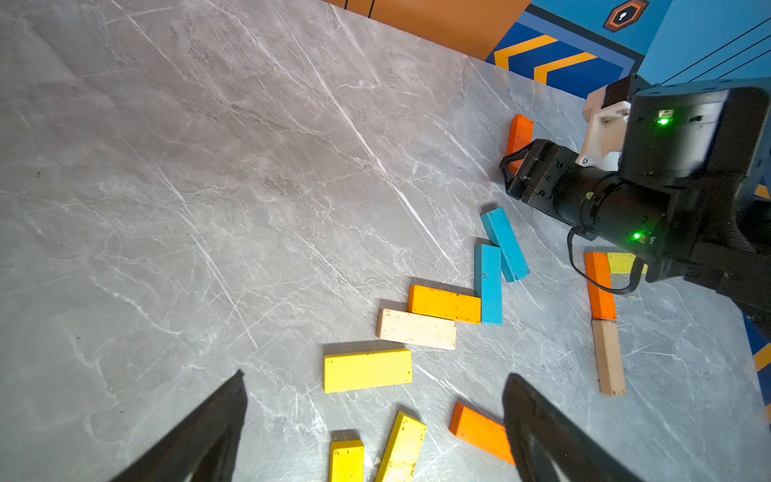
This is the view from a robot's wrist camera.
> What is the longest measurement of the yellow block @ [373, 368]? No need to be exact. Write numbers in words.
Three inches
